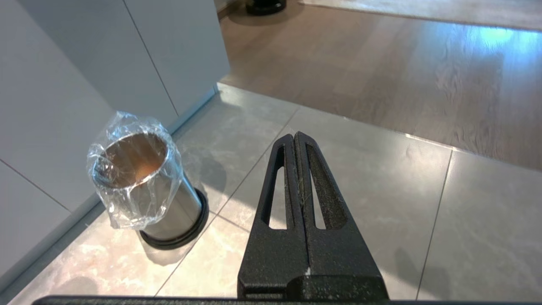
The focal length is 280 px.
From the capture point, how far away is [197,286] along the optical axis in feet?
2.45

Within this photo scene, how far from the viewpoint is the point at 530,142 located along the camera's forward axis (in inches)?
36.61

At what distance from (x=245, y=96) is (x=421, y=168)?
0.79m

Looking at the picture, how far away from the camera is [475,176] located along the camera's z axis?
860 millimetres

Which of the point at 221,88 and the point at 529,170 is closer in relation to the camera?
the point at 529,170

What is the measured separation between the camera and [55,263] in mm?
847

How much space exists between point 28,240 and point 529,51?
210.0 centimetres

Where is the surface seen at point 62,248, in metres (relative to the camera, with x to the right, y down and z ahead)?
(-0.674, 0.311, 0.874)

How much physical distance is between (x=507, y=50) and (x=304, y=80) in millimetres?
994

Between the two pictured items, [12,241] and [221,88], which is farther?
[221,88]

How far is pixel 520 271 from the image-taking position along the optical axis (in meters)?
0.68

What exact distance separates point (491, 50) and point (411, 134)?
76.1cm

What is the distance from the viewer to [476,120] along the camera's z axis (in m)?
1.02

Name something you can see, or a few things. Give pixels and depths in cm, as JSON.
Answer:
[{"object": "trash bin", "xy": [143, 187], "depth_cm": 63.5}]

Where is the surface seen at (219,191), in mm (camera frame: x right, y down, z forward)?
(-179, 138, 945)

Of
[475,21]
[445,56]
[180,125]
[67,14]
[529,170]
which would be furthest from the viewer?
[475,21]

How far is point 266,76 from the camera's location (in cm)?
137.1

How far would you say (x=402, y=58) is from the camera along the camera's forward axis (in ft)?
4.39
